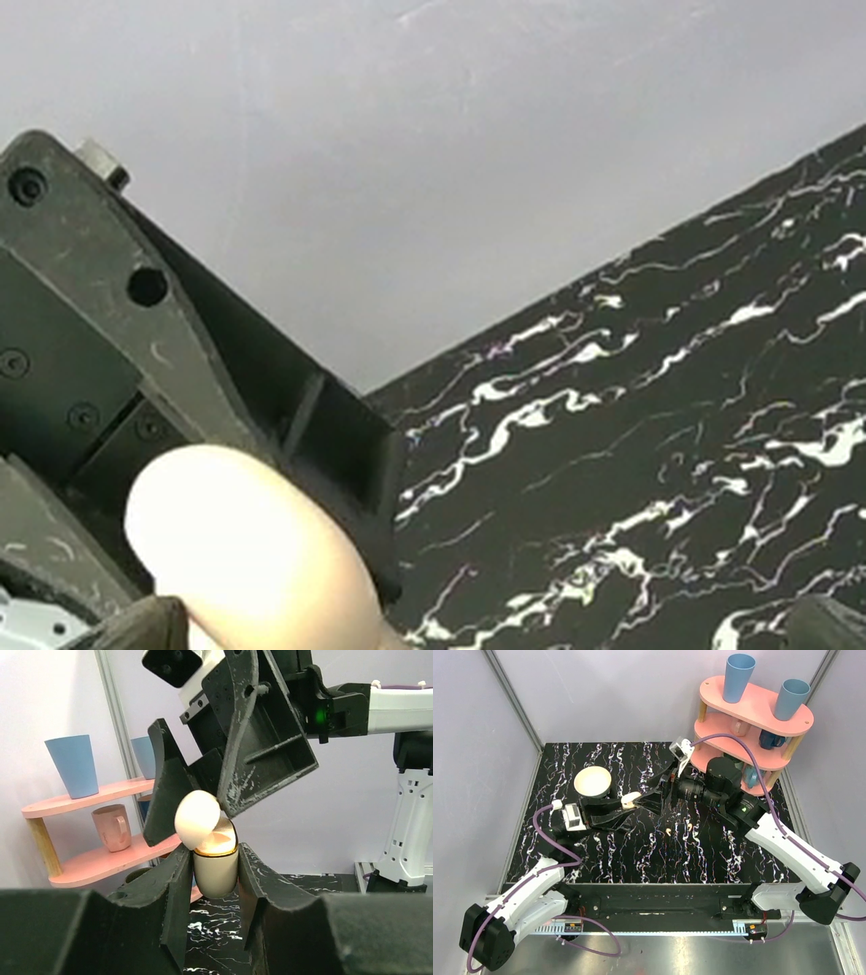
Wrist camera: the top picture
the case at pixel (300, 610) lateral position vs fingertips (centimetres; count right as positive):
-2.4
